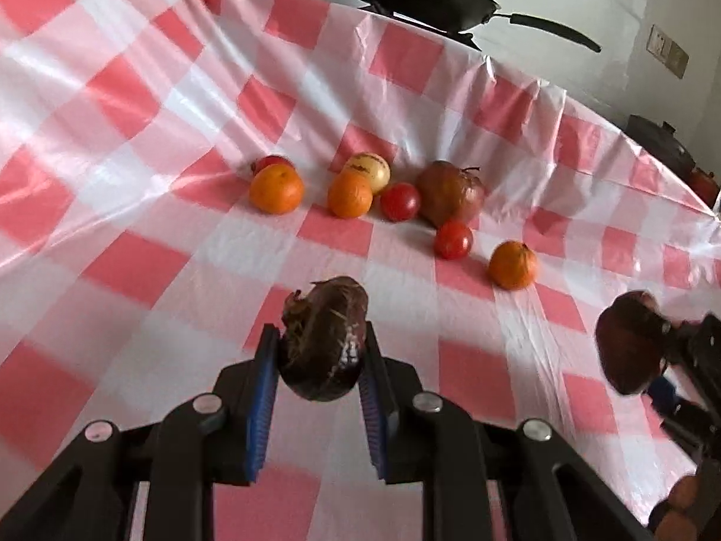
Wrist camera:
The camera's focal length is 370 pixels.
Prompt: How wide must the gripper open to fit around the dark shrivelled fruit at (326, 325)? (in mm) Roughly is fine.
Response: 24 millimetres

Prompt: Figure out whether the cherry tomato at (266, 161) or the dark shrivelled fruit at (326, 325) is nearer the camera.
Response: the dark shrivelled fruit

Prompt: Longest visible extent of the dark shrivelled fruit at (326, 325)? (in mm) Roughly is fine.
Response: 37 millimetres

